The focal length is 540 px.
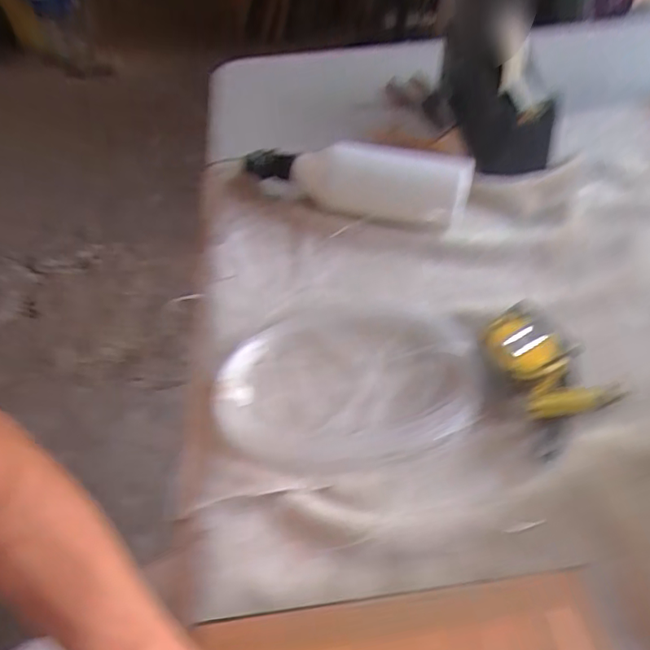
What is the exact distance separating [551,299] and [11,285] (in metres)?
1.609

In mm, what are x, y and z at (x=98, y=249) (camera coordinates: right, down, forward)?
(-694, -231, 1653)

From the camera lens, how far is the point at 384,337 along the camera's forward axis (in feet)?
1.530

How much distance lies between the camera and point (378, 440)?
41.3 cm

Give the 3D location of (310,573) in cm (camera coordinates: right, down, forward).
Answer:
(-1.0, 16.6, 36.2)

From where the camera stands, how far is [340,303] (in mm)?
482

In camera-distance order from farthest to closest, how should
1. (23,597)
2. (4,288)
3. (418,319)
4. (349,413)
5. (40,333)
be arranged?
(4,288)
(40,333)
(418,319)
(349,413)
(23,597)

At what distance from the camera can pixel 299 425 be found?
427mm

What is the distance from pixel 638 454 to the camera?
403mm

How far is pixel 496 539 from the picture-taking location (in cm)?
36.7

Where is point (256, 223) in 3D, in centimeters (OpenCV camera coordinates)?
(-7.1, -10.6, 56.2)

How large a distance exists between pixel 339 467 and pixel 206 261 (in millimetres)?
256

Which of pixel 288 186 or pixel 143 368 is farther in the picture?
pixel 143 368

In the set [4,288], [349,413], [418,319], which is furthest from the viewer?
[4,288]

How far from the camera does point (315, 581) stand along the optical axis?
359 mm

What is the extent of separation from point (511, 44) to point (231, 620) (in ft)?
2.274

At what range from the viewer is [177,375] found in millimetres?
1331

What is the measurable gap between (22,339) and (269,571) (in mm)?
1337

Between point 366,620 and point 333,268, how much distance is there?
317 millimetres

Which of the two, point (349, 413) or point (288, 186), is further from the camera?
point (288, 186)

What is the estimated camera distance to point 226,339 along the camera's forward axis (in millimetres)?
505

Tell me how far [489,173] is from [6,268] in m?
1.581

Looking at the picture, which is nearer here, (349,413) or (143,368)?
(349,413)
